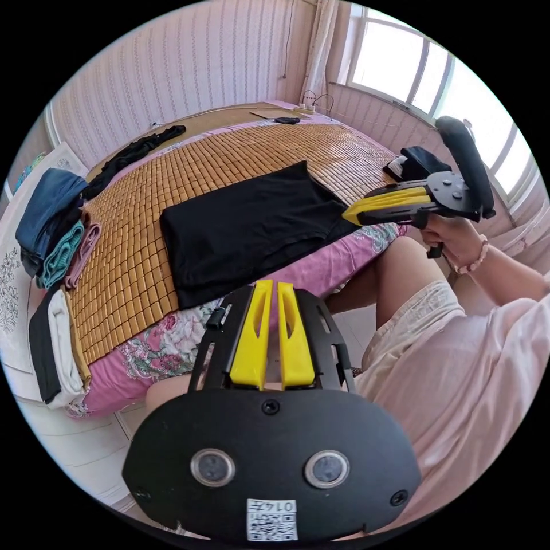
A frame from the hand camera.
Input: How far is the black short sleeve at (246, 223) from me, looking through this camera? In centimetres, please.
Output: 40.7 centimetres.
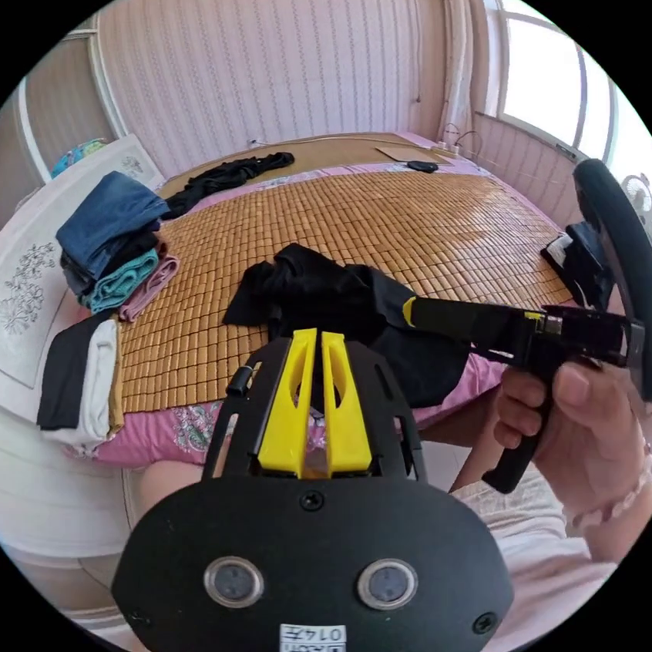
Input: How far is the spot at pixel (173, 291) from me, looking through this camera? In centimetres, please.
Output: 58.6 centimetres.
